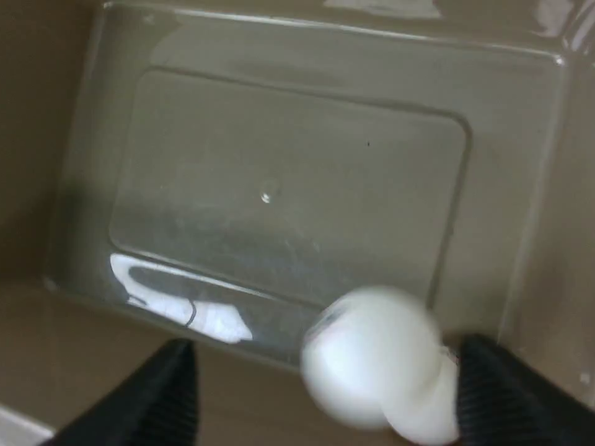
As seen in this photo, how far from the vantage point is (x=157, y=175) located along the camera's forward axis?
0.977ft

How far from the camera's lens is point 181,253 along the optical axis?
0.955 ft

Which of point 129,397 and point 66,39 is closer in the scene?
point 129,397

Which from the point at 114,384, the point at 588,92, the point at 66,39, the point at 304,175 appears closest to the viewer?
the point at 588,92

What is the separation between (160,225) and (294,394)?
11.2 cm

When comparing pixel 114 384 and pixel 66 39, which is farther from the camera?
pixel 66 39

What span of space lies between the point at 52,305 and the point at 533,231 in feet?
0.79

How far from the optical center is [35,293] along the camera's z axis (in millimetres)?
308

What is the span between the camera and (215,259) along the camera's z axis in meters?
0.28

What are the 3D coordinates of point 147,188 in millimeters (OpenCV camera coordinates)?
(-79, -19, 299)

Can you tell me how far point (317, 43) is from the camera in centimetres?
27.0

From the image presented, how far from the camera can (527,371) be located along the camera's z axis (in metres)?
0.10

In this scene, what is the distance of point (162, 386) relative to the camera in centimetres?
9.5

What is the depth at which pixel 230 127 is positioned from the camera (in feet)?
0.93

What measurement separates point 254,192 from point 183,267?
5.5 cm

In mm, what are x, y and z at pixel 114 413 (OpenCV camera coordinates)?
(-28, 29, 86)

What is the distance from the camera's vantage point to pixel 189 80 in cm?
29.3

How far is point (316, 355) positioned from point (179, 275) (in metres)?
0.09

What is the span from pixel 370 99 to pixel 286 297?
0.10 meters

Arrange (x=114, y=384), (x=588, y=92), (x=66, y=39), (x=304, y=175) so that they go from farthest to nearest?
(x=66, y=39), (x=304, y=175), (x=114, y=384), (x=588, y=92)

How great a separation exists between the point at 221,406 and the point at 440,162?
0.463ft

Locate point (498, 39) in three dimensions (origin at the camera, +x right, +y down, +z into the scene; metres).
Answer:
(0.085, -0.077, 0.239)

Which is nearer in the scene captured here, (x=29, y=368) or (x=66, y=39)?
(x=29, y=368)
